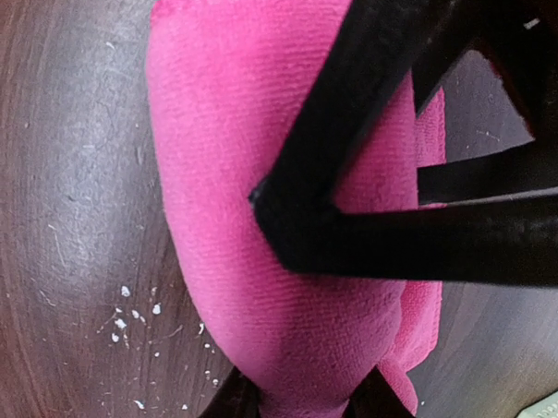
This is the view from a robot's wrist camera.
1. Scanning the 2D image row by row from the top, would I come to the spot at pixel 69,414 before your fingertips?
No
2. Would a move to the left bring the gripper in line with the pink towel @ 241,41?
Yes
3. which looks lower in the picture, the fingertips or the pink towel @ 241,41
The fingertips
